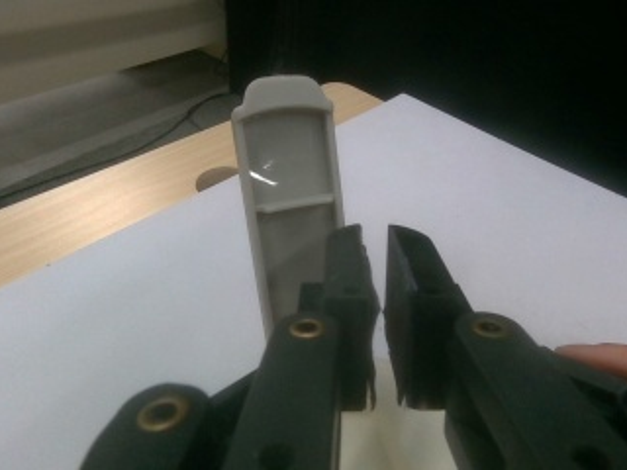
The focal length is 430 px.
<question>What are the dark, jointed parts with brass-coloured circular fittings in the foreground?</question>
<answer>They are the fingers of a gripper.</answer>
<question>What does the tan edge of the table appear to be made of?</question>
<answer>It appears to be made of wood or a wood-effect material.</answer>
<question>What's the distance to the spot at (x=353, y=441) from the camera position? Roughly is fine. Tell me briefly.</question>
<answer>Depth: 216 millimetres.</answer>
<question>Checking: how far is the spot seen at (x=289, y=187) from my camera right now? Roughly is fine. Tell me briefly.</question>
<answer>It's about 125 millimetres away.</answer>
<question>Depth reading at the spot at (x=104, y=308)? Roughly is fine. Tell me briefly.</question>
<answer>Depth: 263 millimetres.</answer>
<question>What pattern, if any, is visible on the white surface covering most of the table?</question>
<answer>None; it is plain.</answer>
